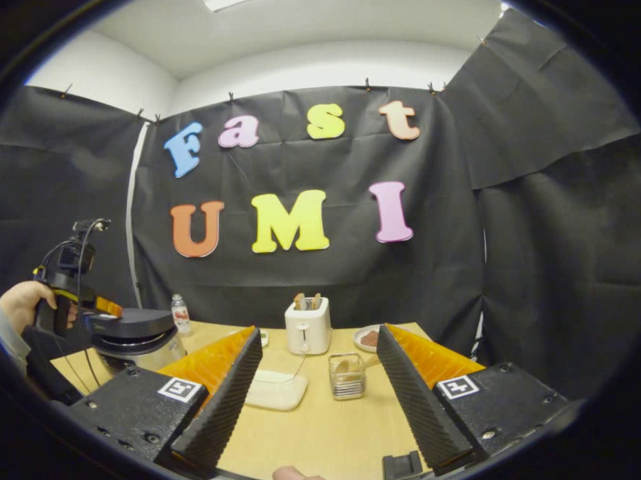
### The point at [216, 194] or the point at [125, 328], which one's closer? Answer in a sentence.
Of the point at [125, 328] and the point at [216, 194], nearest the camera position is the point at [125, 328].

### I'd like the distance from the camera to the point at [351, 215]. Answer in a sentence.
The range from the camera to the point at [351, 215] is 1.047 metres.

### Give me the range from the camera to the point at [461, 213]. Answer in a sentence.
The camera sees the point at [461, 213] at a depth of 0.982 metres.

